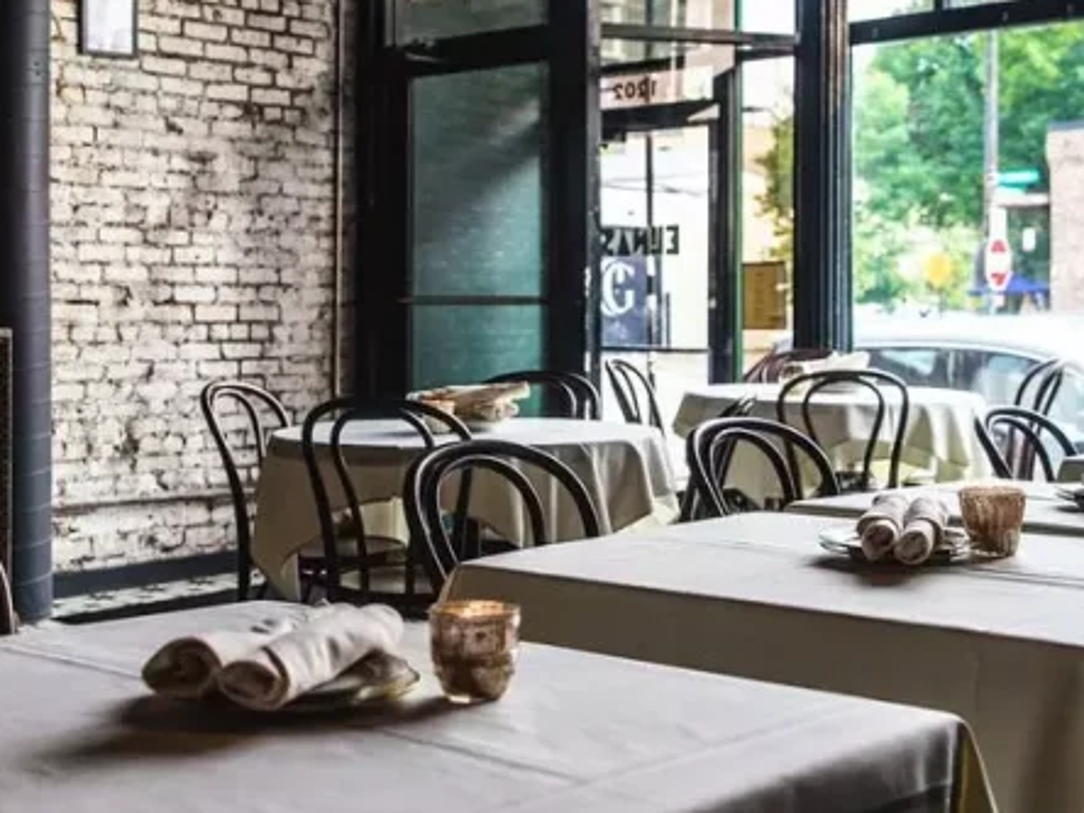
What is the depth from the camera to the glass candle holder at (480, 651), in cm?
145.4
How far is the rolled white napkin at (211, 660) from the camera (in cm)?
143.4
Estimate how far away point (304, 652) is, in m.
1.397
